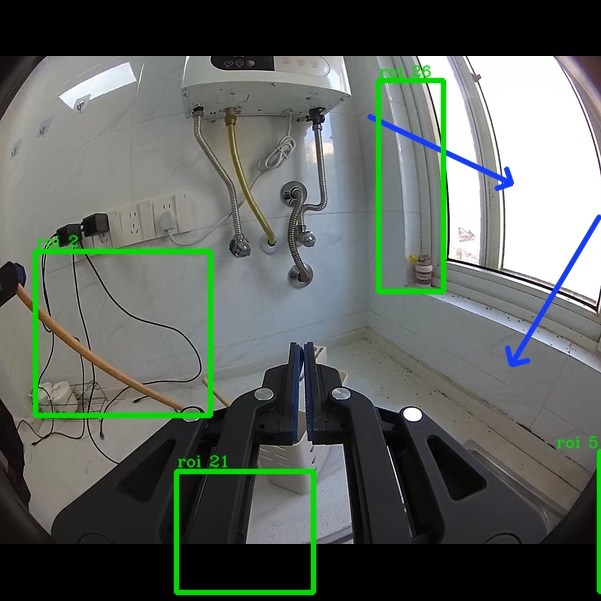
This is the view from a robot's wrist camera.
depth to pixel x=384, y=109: 419 mm.
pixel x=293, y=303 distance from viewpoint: 614 mm.
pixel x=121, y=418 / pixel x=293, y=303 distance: 586 mm.
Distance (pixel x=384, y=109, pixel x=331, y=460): 795 mm.
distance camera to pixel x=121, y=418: 405 mm.
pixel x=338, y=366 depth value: 614 mm.
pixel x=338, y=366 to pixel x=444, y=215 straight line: 486 mm.
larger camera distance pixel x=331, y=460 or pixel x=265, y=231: Pixel x=265, y=231.
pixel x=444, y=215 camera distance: 458 mm.
